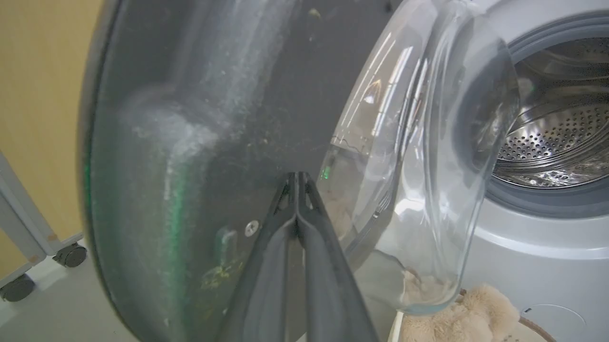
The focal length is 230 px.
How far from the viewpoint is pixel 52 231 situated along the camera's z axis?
62.0 cm

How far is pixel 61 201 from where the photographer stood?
0.598 m

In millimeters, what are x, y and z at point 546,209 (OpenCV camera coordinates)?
(460, 81, 409)

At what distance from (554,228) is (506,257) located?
4.07 inches

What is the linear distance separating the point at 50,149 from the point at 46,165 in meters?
0.046

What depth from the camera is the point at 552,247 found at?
42.2 cm

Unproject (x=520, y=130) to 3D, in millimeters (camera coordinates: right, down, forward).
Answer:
(648, -107, 655)

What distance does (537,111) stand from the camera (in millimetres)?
617

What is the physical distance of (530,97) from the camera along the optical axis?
616mm

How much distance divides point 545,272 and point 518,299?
100mm

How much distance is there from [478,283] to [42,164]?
109.7 centimetres

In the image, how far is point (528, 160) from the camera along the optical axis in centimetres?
63.4

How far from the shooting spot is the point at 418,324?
0.437 metres

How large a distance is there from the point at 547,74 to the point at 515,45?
1.308 feet

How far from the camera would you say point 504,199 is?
44.3 centimetres

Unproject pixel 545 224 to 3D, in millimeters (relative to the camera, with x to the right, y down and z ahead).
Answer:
(467, 112, 417)

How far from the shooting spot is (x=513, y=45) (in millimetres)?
341
